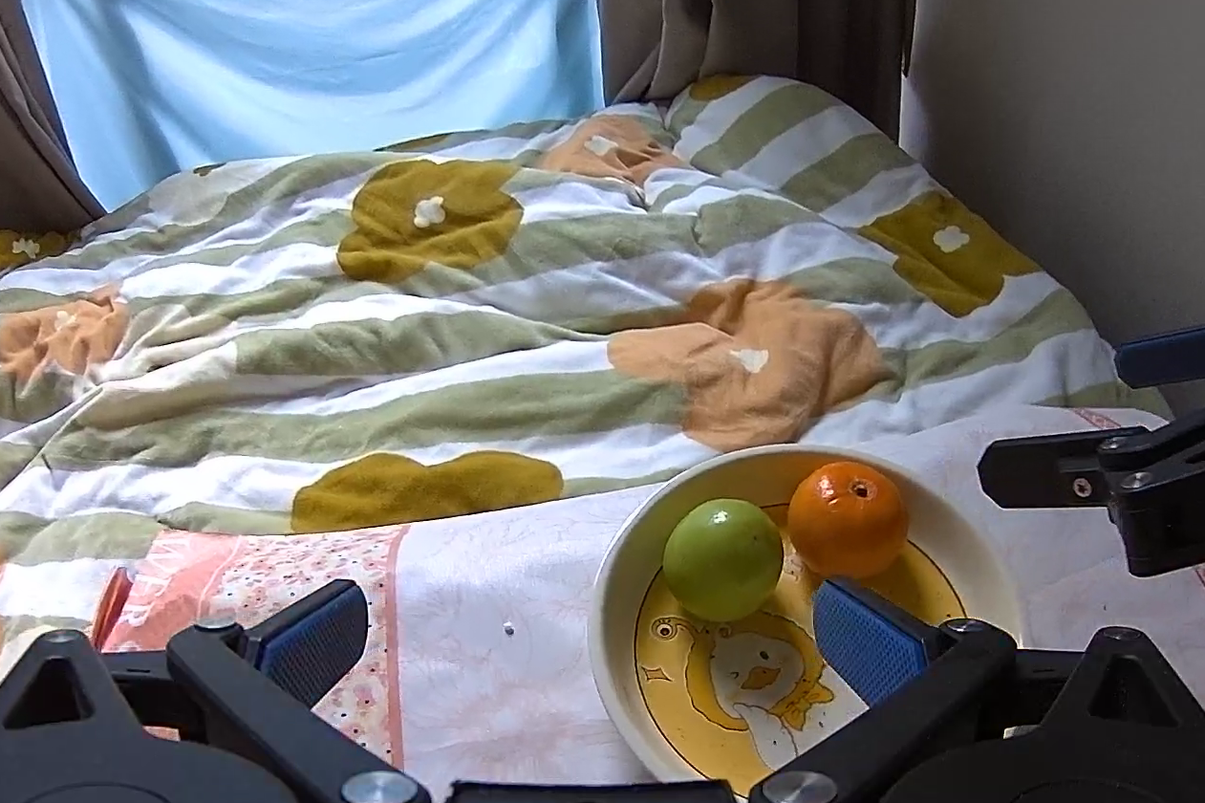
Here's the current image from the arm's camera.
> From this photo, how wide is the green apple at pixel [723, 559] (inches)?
approximately 2.1 in
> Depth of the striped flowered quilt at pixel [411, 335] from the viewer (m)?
approximately 0.777 m
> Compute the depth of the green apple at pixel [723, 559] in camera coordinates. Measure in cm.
approximately 29.7 cm
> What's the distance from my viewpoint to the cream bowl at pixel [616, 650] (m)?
approximately 0.297 m
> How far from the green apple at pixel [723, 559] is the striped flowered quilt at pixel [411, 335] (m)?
approximately 0.566 m
